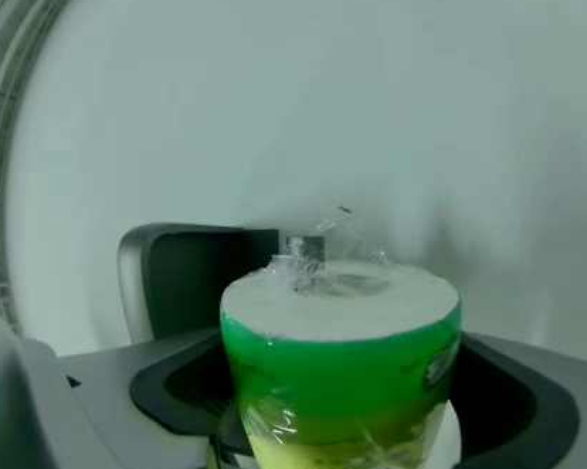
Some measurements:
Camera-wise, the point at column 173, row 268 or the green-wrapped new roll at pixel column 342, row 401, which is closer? The green-wrapped new roll at pixel column 342, row 401 is closest.
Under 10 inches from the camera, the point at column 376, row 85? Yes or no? yes
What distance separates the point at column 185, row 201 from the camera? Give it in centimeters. About 20.0 centimeters.
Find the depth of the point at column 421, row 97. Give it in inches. It's roughly 5.0 inches from the lens.
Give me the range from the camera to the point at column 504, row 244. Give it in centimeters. It's roughly 11.4 centimeters from the lens.
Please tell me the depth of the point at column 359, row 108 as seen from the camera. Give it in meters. The point at column 359, row 108 sits about 0.143 meters away.
